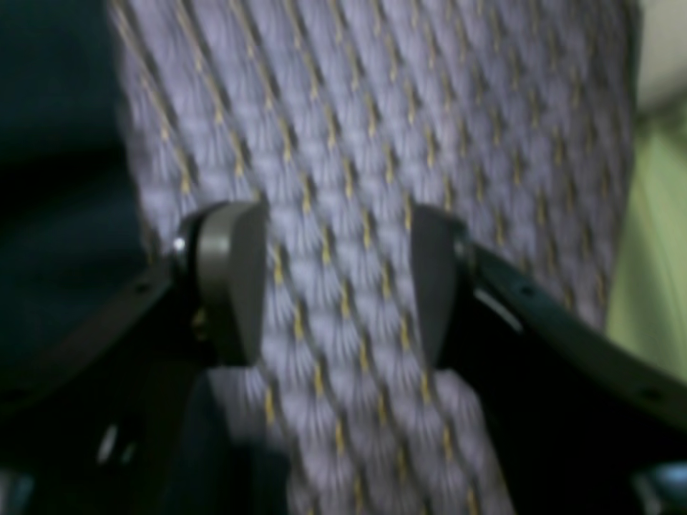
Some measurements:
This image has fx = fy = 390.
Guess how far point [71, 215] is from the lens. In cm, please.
15.6

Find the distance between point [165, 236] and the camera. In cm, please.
18.0

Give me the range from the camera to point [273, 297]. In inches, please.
7.7

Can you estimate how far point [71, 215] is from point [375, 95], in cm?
16.5

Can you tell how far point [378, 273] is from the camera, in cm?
21.5

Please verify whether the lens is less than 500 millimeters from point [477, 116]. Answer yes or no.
Yes.

